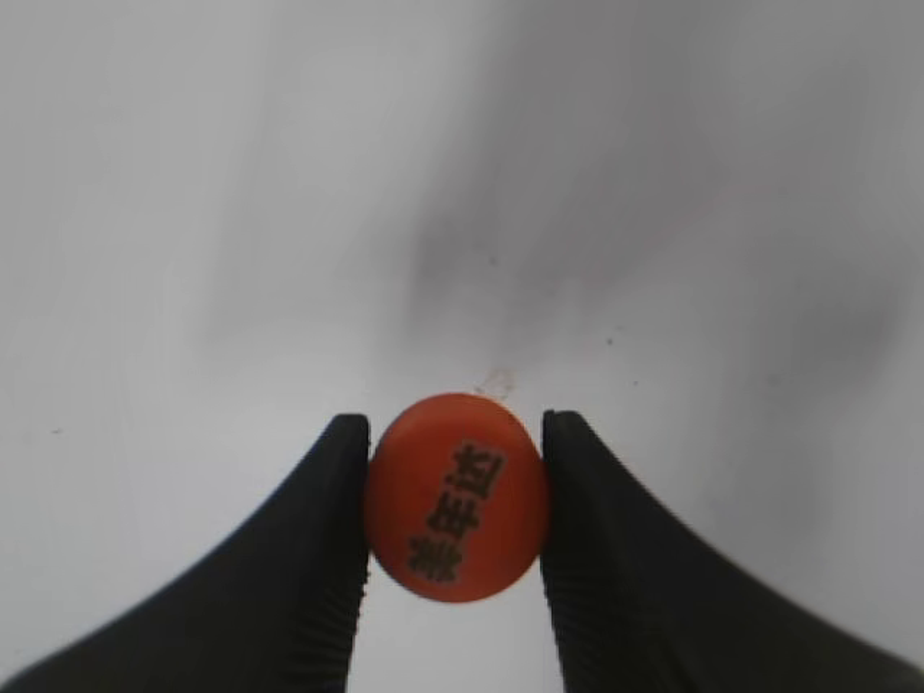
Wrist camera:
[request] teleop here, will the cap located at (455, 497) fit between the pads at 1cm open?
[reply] No
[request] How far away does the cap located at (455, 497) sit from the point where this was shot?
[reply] About 9.9cm.
